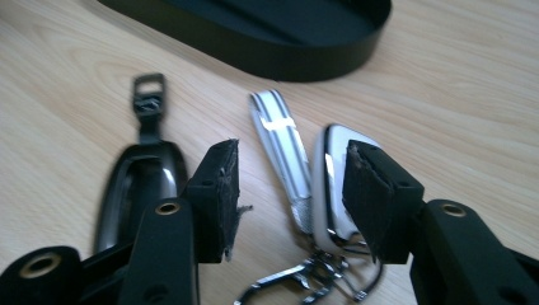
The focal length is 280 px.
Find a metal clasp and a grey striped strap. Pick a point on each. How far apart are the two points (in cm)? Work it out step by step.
Metal clasp: at (149, 95), depth: about 17.1 cm
Grey striped strap: at (277, 141), depth: about 14.3 cm
Difference in the image plane: about 8.4 cm
Depth difference = 17.1 - 14.3 = 2.8 cm
Total distance = sqrt(difference in the image plane^2 + depth difference^2) = sqrt(8.4^2 + 2.8^2) = 8.9 cm
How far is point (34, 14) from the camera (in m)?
0.226
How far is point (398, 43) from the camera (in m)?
0.236
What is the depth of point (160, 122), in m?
0.161
